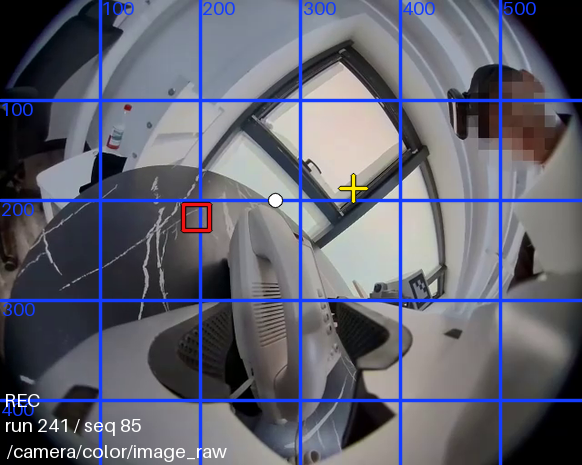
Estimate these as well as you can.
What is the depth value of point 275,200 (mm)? Around 924 millimetres
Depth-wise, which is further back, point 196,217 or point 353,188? Point 353,188
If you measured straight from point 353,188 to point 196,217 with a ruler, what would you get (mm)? Around 993 millimetres
